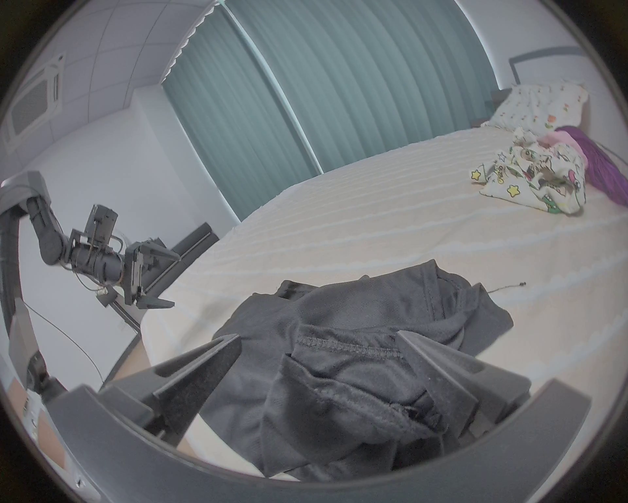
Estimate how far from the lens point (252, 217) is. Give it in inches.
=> From the lens, point (252, 217) is about 41.5 in away.
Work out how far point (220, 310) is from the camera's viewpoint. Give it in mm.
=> The distance between the lens and point (220, 310) is 317 mm.
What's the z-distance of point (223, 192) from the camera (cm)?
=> The estimated depth of point (223, 192) from the camera is 222.4 cm.
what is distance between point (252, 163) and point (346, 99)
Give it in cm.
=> The actual distance between point (252, 163) and point (346, 99) is close to 121.7 cm.
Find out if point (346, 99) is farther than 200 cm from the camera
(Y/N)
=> N
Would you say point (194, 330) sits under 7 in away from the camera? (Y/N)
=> N
